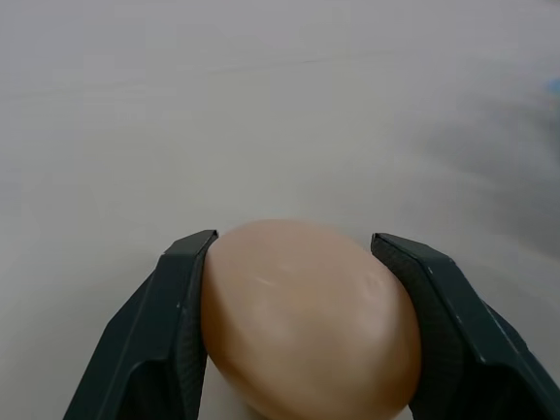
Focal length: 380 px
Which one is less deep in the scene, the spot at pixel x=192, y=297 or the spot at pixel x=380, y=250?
the spot at pixel x=192, y=297
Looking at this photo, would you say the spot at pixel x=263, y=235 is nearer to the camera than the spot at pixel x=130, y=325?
no
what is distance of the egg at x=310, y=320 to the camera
67 mm
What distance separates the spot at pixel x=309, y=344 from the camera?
66 mm
